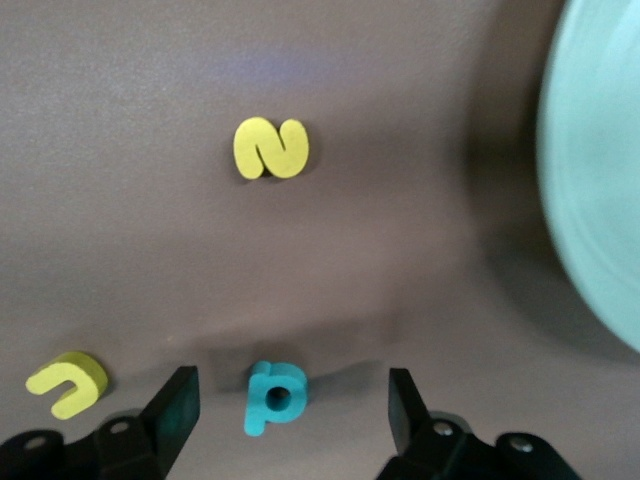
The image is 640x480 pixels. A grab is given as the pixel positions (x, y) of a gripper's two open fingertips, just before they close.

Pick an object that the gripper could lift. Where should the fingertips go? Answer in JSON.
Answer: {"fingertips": [[221, 393], [329, 404]]}

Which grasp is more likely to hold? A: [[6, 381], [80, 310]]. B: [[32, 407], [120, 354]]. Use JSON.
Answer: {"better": "B", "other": "slips"}

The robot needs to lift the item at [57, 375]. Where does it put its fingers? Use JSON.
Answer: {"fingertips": [[32, 406], [116, 351]]}

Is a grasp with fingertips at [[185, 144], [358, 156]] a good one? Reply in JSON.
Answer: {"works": true}

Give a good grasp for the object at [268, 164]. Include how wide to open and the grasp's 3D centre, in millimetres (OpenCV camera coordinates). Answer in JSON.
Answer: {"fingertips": [[270, 86], [275, 207]], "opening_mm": 41, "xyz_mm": [-17, -32, 134]}

